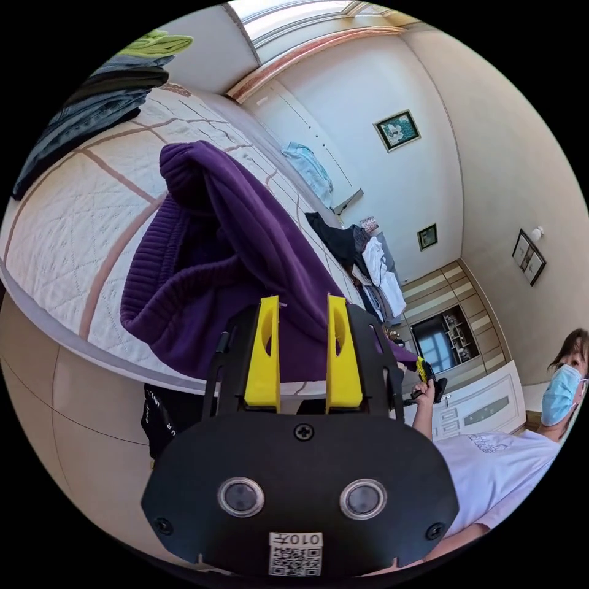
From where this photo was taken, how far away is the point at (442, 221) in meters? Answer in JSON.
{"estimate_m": 2.451}

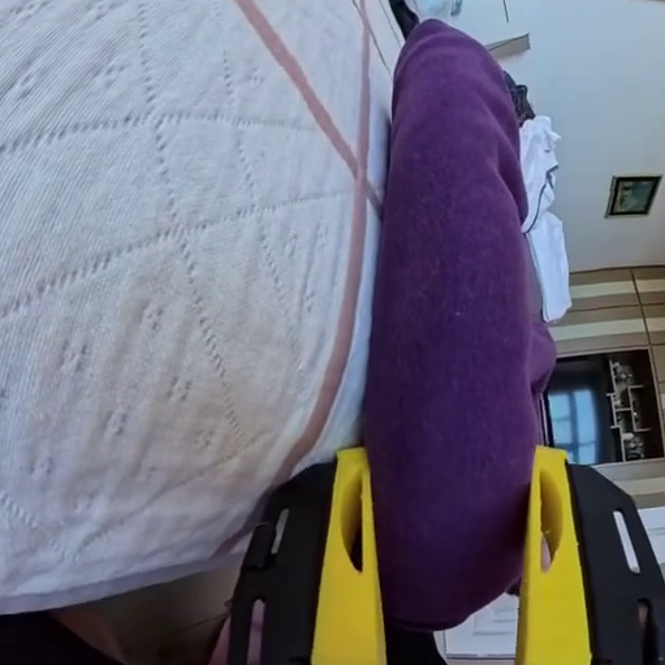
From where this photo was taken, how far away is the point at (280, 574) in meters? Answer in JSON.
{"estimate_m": 0.071}

